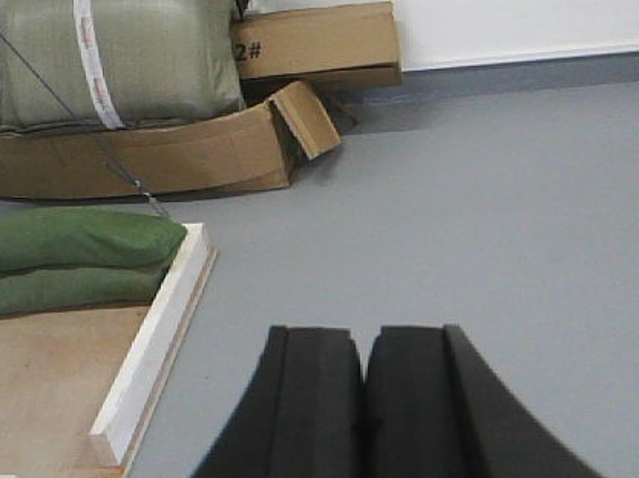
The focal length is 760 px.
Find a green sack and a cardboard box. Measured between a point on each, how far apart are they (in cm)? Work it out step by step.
Green sack: pixel (43, 236), depth ~ 163.2 cm
Cardboard box: pixel (247, 150), depth ~ 201.3 cm
Difference in the image plane ~ 42.4 cm
Depth difference = 201.3 - 163.2 = 38.1 cm
Distance = sqrt(difference in the image plane**2 + depth difference**2) = sqrt(42.4**2 + 38.1**2) = 57.0 cm
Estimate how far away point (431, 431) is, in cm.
10.8
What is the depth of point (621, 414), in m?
1.27
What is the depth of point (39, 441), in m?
1.34
